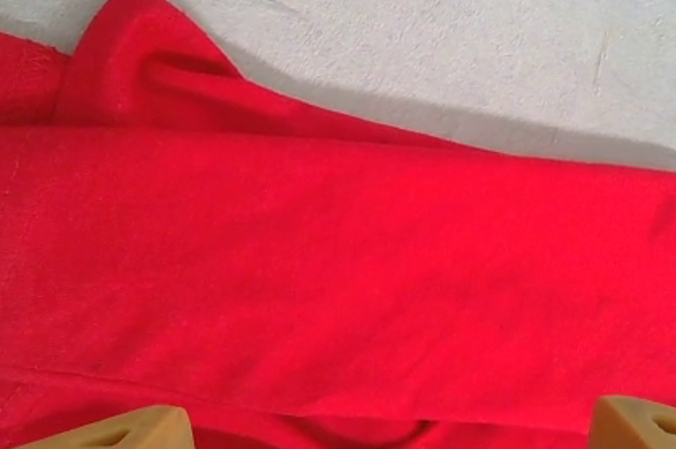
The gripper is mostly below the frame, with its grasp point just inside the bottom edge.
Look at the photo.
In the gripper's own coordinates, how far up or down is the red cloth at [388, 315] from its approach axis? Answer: 0.041 m down
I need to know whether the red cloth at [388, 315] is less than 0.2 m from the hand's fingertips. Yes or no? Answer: yes
